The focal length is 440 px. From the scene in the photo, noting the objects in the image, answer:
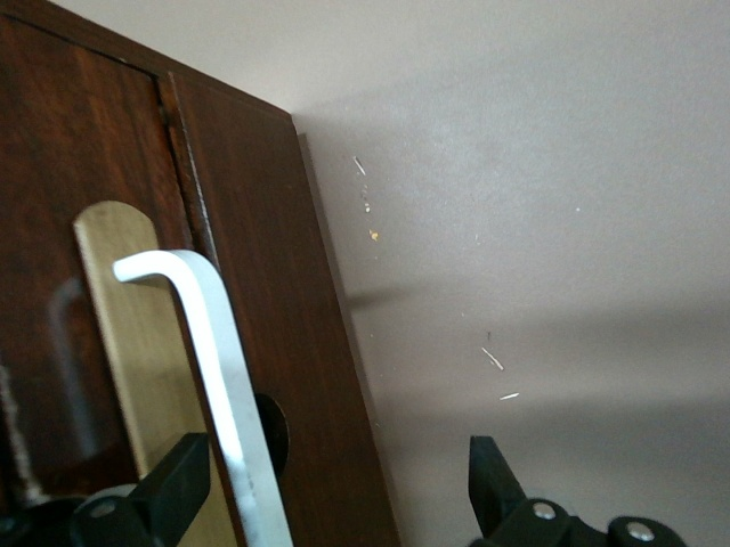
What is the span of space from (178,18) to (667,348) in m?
0.375

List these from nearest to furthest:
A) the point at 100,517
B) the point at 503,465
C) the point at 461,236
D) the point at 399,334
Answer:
1. the point at 100,517
2. the point at 503,465
3. the point at 461,236
4. the point at 399,334

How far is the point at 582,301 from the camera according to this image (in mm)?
236

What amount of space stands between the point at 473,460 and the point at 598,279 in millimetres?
139

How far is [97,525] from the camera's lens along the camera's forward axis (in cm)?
10.0

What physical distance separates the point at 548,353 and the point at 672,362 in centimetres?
5.9

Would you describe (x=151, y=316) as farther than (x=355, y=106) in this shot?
No

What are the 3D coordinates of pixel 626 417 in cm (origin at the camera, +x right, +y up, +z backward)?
(13.8, -7.4, -23.4)

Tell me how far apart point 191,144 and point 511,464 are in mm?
242

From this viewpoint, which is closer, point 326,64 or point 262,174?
point 262,174

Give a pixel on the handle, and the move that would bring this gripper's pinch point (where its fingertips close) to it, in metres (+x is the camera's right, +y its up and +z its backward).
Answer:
[217,365], offset (-0.034, 0.037, 0.035)

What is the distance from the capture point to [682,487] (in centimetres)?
22.8

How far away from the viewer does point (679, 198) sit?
215 millimetres

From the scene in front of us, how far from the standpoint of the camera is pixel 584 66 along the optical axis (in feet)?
0.735

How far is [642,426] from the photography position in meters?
0.232

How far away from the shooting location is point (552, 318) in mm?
242

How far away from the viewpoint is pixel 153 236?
0.520ft

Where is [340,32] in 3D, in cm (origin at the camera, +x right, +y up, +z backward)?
(-1.7, 15.2, -27.1)
